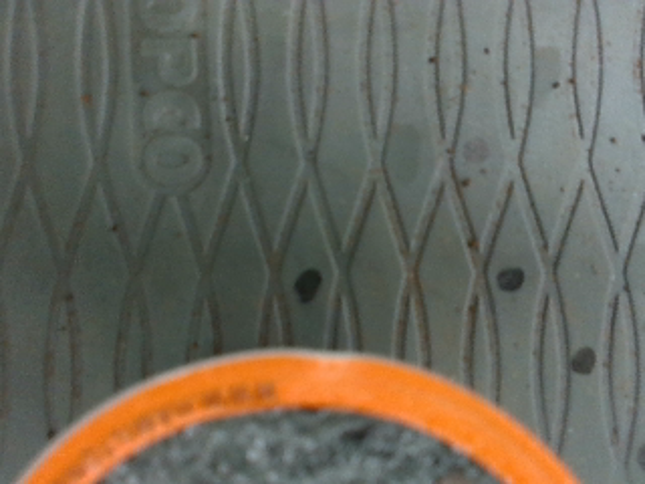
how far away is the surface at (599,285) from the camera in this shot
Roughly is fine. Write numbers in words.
four inches
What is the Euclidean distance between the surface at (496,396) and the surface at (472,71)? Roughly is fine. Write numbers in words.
two inches
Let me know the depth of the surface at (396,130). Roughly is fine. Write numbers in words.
four inches
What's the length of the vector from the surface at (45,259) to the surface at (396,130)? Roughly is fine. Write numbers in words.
two inches
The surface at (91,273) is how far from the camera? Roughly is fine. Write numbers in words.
three inches
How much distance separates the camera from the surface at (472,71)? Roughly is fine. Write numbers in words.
four inches
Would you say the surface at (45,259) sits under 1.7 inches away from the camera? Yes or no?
no
